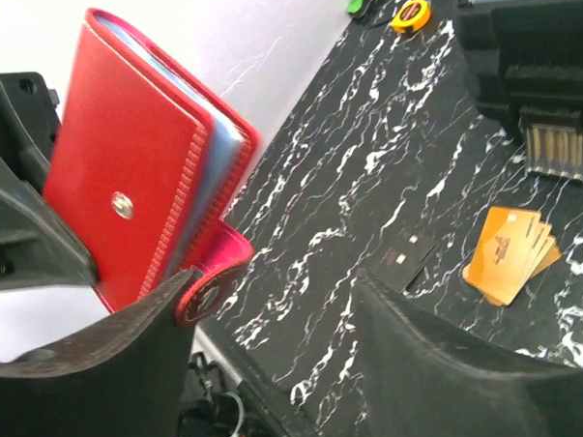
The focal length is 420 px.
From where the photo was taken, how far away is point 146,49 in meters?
0.134

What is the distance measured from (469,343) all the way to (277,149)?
0.758 m

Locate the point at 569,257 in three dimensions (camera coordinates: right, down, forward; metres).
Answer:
(0.285, 0.040, 0.434)

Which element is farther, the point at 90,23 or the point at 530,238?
the point at 530,238

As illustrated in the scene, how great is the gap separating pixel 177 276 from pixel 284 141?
70.7 cm

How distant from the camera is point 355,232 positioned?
0.617 meters

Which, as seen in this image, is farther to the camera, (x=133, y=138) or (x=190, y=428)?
(x=190, y=428)

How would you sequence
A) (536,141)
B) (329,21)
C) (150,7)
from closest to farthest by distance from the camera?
(536,141)
(150,7)
(329,21)

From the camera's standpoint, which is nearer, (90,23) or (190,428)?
(90,23)

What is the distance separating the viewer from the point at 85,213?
161 mm

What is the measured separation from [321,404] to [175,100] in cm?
49.6

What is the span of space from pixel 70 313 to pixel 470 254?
65.5 cm

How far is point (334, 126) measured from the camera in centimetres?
74.9

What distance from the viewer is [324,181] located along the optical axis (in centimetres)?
70.3

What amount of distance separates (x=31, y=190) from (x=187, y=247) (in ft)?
0.297

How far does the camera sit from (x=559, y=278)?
43.2cm

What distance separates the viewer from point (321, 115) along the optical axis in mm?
785

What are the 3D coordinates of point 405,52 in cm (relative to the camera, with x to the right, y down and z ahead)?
(19.4, -28.3, 72.1)

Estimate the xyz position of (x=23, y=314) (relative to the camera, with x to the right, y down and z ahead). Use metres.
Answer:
(-0.445, 0.160, 0.675)

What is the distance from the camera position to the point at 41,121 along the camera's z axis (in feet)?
0.703

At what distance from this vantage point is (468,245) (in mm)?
505

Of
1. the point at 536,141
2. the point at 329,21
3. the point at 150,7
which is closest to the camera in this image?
the point at 536,141

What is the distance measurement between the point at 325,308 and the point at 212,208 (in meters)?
0.478
